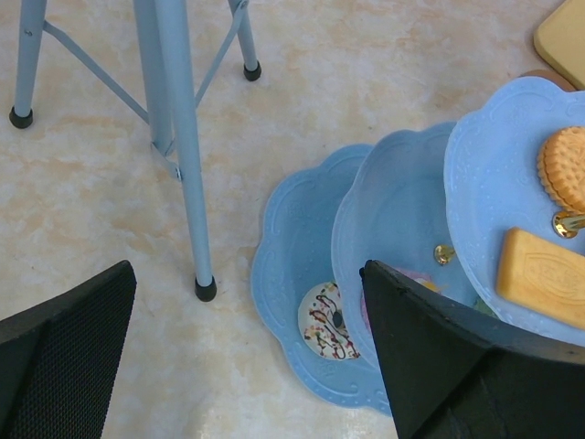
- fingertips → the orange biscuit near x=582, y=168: 18.5 cm.
